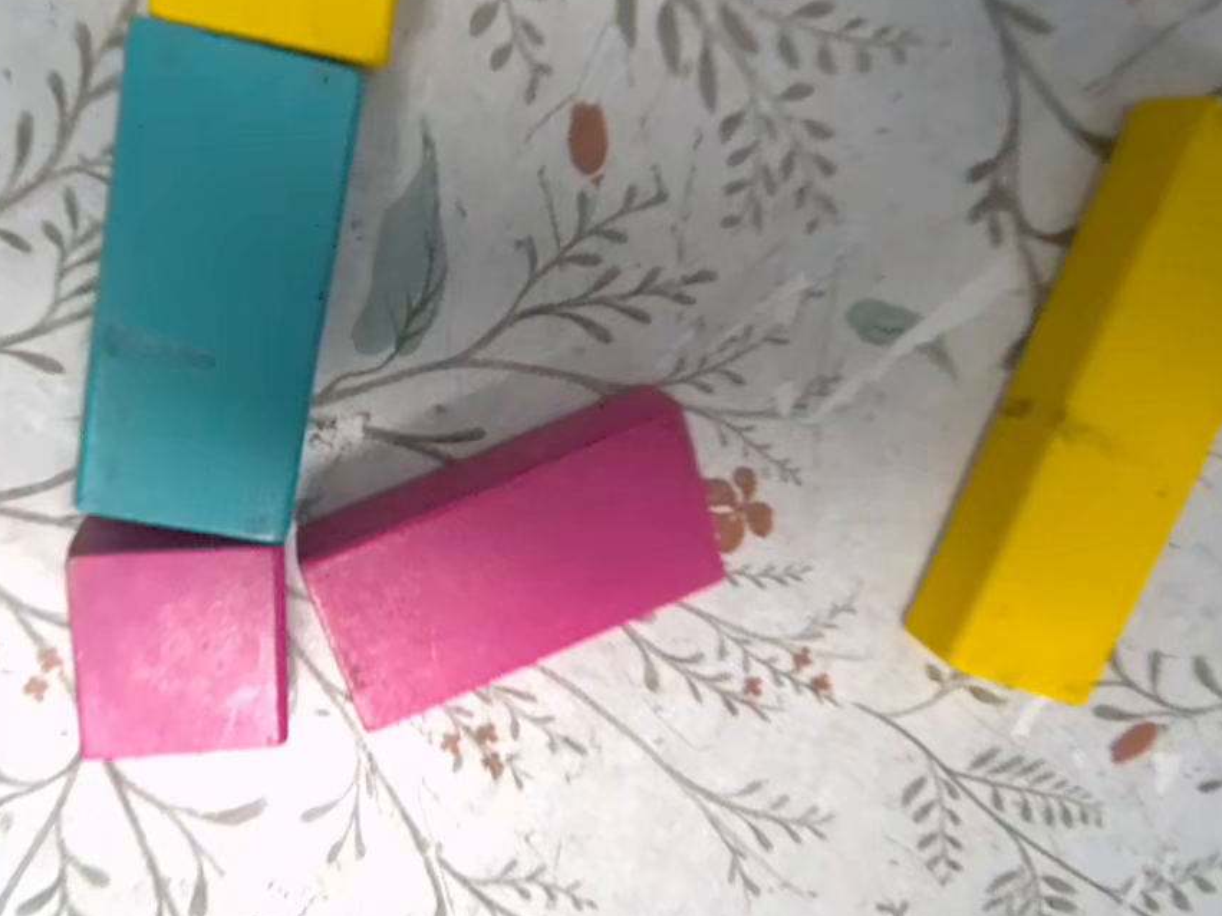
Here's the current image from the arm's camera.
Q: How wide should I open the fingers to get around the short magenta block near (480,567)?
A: I'd estimate 3.0 centimeters.
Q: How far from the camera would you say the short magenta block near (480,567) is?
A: 14.1 centimeters.
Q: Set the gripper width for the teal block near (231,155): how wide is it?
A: Close to 2.7 centimeters.
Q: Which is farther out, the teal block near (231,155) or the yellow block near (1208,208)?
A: The yellow block, I'd say.
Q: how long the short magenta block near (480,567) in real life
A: About 5.8 centimeters, I think.
